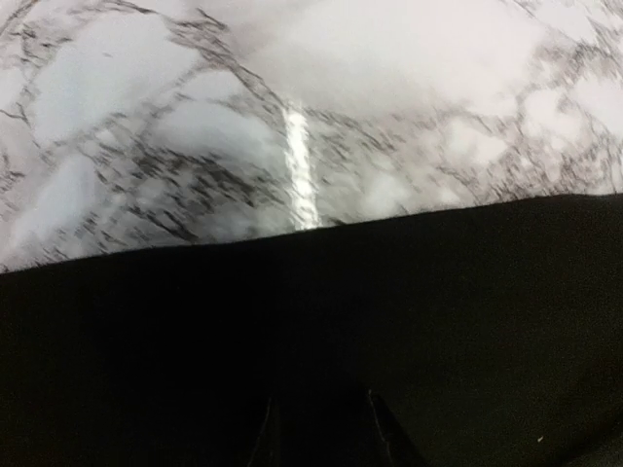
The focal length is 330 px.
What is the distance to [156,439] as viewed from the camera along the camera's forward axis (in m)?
0.089

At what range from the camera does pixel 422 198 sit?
3.94 inches

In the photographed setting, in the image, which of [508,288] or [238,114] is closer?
[238,114]

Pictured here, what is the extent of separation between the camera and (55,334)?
8.0 centimetres

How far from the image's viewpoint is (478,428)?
0.112 m

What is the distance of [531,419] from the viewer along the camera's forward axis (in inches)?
4.74

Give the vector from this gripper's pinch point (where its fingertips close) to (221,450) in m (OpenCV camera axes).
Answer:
(-0.034, 0.019, 0.000)

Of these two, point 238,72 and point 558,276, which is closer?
point 238,72

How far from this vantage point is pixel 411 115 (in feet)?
0.319

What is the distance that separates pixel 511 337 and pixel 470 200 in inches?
2.23

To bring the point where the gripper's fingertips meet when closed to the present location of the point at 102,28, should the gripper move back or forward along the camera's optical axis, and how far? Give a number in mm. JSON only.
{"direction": "back", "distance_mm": 18}

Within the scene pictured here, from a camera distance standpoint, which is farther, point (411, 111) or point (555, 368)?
point (555, 368)

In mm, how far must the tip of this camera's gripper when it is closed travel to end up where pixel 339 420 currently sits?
12

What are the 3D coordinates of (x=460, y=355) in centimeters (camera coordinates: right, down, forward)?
(5.1, 4.1, 10.5)

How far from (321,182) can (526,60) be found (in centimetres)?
10.7

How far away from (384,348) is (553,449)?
0.149 m

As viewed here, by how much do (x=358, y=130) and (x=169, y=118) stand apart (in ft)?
0.183

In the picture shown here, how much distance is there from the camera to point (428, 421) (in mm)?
106

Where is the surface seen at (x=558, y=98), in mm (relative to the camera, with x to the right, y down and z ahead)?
(108, -64, 111)

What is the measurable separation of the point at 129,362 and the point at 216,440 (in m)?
0.039

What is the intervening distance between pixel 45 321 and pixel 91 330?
18 mm

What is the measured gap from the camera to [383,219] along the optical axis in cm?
9.8

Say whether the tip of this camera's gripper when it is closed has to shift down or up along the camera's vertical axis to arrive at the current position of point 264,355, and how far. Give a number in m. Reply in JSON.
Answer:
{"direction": "up", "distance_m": 0.018}

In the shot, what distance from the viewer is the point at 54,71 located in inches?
2.88

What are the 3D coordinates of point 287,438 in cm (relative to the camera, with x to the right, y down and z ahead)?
(-1.0, 6.6, 9.6)
